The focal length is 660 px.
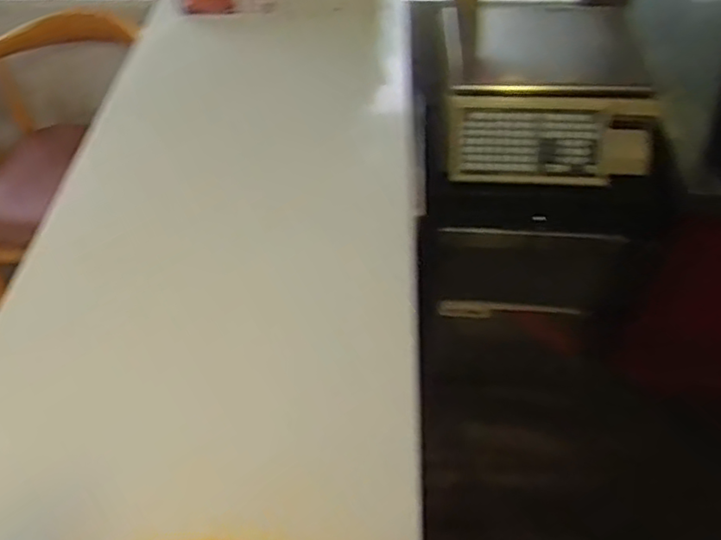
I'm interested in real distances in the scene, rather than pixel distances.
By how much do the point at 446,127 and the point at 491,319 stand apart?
543 mm

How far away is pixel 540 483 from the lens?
5.893 feet

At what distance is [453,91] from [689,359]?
35.26 inches

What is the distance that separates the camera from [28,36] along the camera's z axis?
56.47 inches

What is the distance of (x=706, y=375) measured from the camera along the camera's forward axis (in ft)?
5.493

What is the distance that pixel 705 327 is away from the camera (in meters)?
1.563

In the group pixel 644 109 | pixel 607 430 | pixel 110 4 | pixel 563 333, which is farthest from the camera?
pixel 607 430

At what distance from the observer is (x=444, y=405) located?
167.2 centimetres

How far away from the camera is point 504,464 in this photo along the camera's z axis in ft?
5.752

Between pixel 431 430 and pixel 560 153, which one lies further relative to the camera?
pixel 431 430

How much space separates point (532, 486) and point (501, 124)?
3.243 ft

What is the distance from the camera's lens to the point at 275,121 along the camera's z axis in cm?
130.2

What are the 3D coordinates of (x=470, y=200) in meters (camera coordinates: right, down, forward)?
(0.211, -0.143, 1.321)

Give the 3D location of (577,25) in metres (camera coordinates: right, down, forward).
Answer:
(0.418, -0.481, 1.290)

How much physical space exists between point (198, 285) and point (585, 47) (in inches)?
34.94

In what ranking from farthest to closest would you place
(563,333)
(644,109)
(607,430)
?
(607,430) → (563,333) → (644,109)

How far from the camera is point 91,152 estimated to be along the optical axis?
101.9cm

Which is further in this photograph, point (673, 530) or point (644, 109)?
point (673, 530)

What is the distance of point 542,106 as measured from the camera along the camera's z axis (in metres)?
1.191

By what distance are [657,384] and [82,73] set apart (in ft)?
5.525

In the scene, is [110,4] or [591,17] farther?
[110,4]

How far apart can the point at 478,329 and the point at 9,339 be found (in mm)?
1085

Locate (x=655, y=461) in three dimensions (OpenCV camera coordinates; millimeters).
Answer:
(748, 481, 1859)
